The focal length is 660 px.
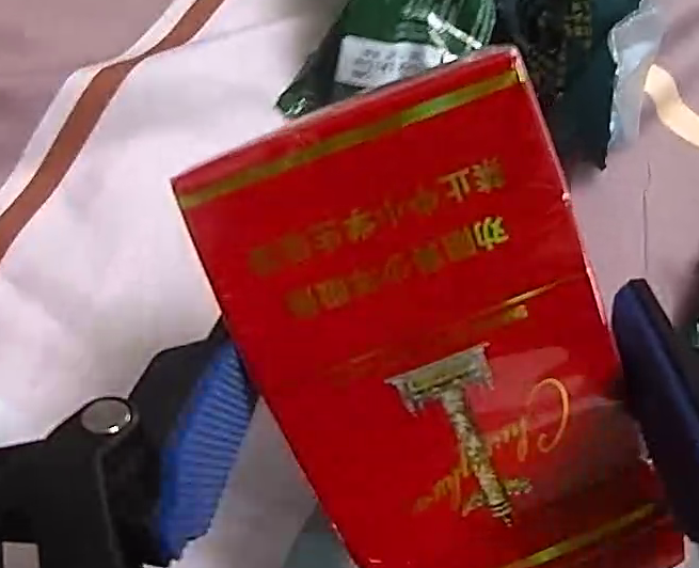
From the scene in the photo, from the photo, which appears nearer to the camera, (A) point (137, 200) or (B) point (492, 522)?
(B) point (492, 522)

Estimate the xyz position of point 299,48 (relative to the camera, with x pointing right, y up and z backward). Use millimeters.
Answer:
(-19, 83, -223)

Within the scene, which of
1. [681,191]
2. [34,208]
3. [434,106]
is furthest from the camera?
[681,191]

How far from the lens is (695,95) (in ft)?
0.787

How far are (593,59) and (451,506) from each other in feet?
0.462

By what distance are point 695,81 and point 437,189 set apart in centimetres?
20.9

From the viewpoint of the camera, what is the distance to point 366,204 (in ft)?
0.313

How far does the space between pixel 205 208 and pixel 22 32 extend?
0.581ft

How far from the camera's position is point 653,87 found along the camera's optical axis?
22.9 centimetres

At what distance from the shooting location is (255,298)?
0.327 feet

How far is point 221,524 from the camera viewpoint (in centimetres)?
18.0

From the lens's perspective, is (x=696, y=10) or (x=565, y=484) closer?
(x=565, y=484)

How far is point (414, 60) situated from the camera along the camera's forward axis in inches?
7.83

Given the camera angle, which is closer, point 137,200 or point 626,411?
point 626,411

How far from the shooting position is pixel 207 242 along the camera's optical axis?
98mm

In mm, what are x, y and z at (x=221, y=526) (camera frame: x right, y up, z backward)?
(-38, -72, -180)

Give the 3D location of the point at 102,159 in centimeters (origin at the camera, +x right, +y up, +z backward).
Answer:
(-8.3, 3.8, -20.7)

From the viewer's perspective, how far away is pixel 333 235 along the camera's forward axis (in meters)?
0.097

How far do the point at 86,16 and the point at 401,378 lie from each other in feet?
0.653

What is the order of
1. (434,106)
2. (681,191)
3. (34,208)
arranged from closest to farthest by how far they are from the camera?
(434,106)
(34,208)
(681,191)

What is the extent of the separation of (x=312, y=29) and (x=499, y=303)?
0.532ft

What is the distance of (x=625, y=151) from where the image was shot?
0.231m
